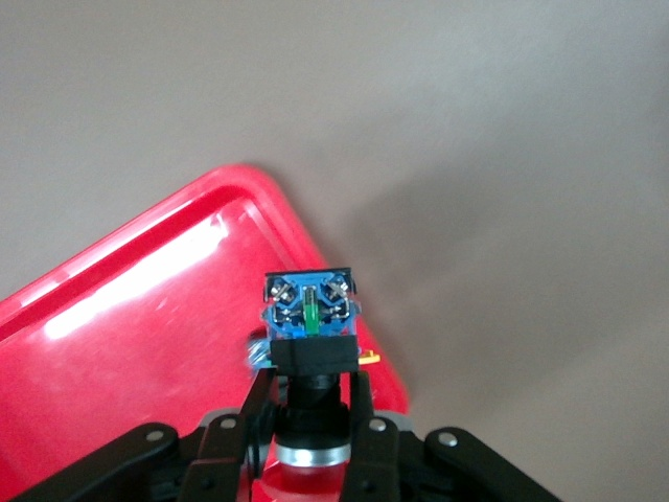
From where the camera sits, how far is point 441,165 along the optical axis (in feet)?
1.140

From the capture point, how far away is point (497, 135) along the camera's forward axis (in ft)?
1.148

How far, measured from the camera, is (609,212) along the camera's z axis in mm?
374

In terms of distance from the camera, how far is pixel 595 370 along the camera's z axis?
0.395 metres

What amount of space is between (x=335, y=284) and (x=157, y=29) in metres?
0.277

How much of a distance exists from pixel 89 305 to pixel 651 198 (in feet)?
1.664

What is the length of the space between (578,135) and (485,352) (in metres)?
0.214

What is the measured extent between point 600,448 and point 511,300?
0.624 ft

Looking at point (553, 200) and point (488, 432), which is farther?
point (488, 432)

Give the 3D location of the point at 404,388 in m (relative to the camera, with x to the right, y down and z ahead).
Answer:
(0.055, 0.111, 0.338)

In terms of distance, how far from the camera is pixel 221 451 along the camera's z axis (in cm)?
10.2

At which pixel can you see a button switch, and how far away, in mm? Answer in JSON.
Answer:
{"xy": [310, 325], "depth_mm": 145}

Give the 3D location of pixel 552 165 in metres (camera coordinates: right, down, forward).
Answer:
(0.192, -0.080, 0.360)

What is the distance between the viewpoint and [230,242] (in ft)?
1.087

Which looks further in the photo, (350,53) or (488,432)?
(488,432)

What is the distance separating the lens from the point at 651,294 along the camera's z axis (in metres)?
0.391

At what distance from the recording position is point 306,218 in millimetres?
338
